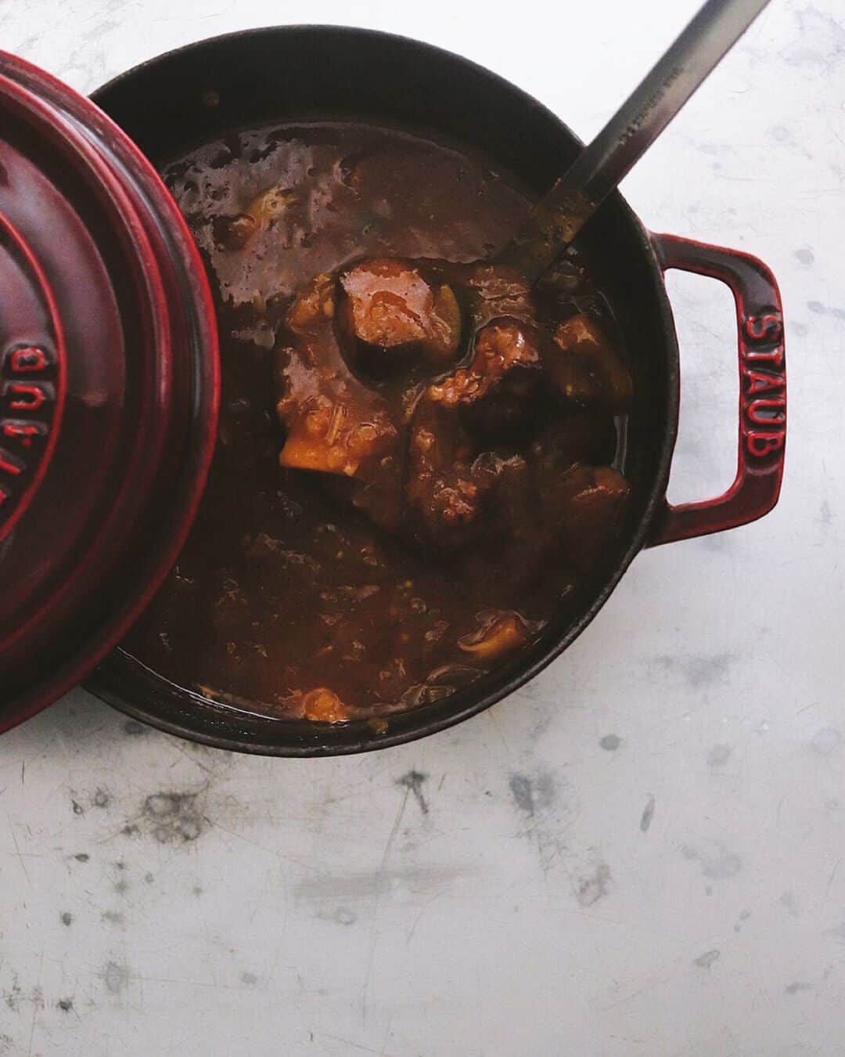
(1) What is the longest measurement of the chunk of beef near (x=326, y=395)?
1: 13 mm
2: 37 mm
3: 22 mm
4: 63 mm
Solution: 4
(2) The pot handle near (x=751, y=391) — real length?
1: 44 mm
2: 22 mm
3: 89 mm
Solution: 3
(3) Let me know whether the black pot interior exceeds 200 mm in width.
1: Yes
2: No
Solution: 1
